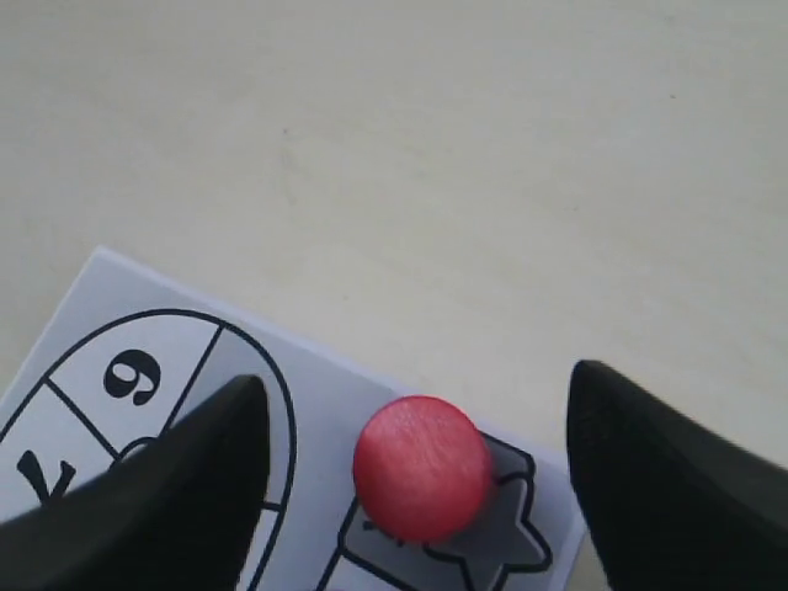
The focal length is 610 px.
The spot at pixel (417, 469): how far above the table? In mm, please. Its height is 51 millimeters.
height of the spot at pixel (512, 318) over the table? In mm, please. It's 0 millimeters up.
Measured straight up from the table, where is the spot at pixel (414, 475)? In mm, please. It's 51 millimeters up.
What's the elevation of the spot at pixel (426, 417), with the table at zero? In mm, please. It's 51 millimeters up.
